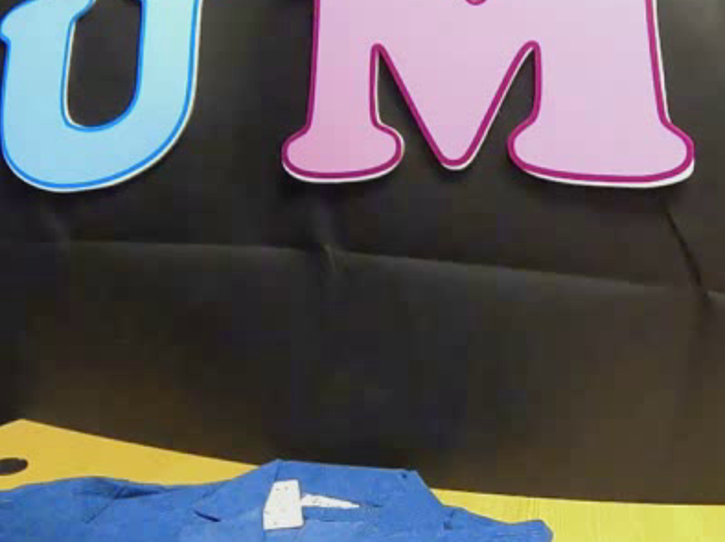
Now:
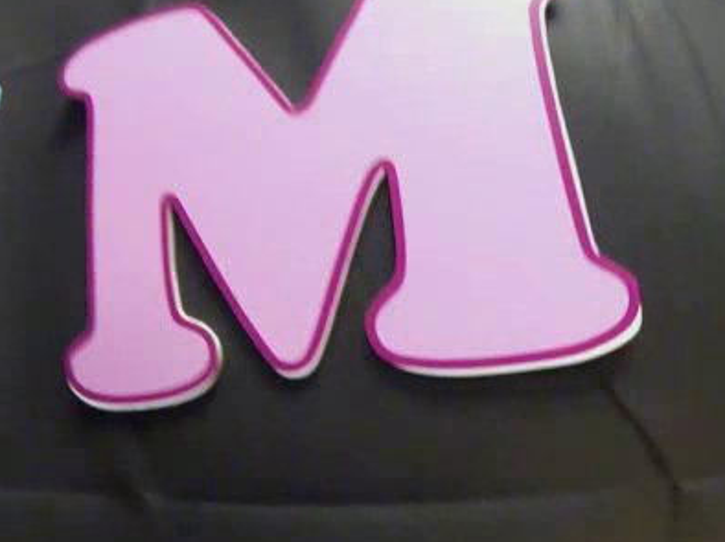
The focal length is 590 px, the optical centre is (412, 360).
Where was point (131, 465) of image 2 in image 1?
[319, 226]
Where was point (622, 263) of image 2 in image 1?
[685, 130]
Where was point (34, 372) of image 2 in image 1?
[248, 157]
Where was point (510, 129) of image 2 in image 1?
[621, 33]
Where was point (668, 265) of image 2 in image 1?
[720, 139]
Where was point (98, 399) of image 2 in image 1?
[304, 174]
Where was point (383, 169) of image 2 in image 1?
[532, 47]
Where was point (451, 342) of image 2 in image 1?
[563, 161]
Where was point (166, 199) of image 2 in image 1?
[375, 47]
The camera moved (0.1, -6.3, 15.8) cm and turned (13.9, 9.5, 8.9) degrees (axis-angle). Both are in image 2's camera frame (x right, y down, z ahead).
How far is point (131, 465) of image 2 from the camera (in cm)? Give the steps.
Match in image 1: (319, 226)
Lens distortion: too large to triangulate
Depth by eye ≈ 32.6 cm
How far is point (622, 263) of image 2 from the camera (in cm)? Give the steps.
Match in image 1: (685, 130)
Lens distortion: too large to triangulate
Depth by eye ≈ 30.1 cm
